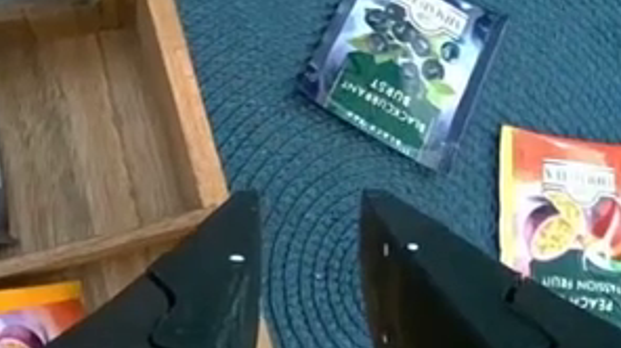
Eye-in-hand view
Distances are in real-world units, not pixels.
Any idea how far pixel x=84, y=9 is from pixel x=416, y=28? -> 13 cm
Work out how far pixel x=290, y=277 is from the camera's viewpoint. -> 24 cm
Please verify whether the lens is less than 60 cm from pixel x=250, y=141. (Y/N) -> Y
